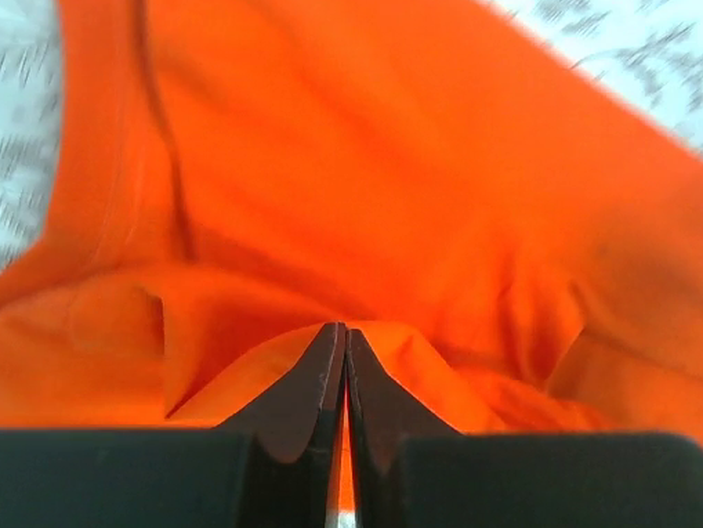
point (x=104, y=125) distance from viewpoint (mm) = 177
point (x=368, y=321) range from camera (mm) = 227
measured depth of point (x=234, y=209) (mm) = 201
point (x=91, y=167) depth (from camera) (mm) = 179
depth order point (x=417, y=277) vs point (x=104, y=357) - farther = point (x=417, y=277)
